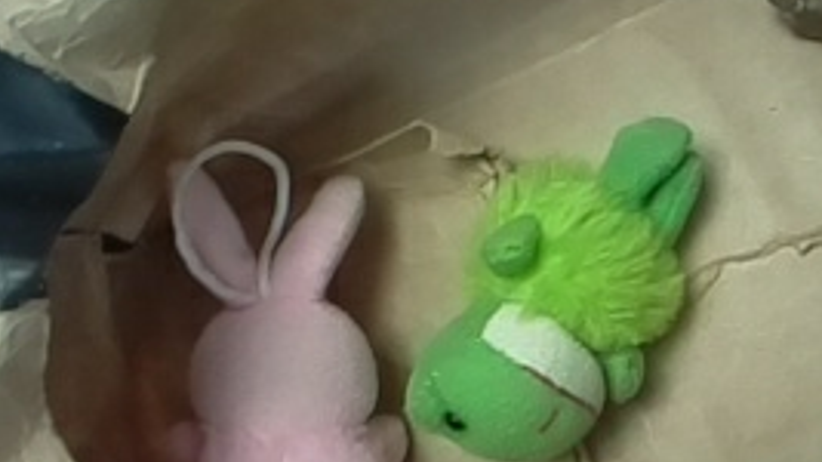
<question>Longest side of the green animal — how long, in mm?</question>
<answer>74mm</answer>
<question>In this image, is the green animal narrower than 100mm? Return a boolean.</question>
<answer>true</answer>
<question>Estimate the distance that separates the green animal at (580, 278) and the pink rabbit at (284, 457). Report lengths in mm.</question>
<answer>68mm</answer>
